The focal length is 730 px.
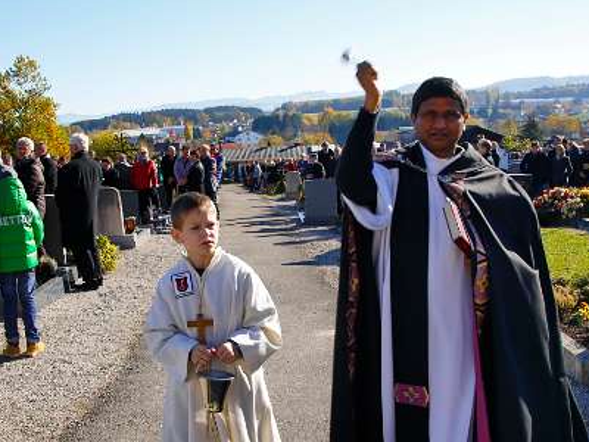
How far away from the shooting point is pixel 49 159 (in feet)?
40.2

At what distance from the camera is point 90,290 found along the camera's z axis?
35.2ft

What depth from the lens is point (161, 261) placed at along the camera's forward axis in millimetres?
13256

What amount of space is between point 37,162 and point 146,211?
8.16m

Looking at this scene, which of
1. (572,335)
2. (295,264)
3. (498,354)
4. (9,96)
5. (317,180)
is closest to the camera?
(498,354)

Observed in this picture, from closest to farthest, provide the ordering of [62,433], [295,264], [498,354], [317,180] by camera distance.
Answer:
[498,354], [62,433], [295,264], [317,180]

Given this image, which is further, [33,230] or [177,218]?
[33,230]

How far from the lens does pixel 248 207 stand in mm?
26455

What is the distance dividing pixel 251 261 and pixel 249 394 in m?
9.54

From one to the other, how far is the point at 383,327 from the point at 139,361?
4396mm

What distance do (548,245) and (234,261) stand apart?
10.1 m

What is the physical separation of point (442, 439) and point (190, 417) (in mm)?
1203

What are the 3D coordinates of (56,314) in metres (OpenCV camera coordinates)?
(-3.03, 1.19, 9.22)

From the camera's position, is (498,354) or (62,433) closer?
(498,354)

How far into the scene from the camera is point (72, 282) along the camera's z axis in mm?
10885

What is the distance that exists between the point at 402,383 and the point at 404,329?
0.85 feet

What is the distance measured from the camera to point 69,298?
402 inches

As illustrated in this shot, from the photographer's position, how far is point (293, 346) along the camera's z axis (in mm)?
7553

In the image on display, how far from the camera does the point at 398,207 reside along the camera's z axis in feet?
11.1

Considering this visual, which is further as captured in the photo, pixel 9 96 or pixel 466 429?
pixel 9 96

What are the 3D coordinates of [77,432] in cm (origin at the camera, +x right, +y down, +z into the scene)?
(-165, 160, 547)

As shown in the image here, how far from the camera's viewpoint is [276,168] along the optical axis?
37.1 m

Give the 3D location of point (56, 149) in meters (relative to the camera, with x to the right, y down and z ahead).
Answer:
(-17.06, -5.11, 52.23)
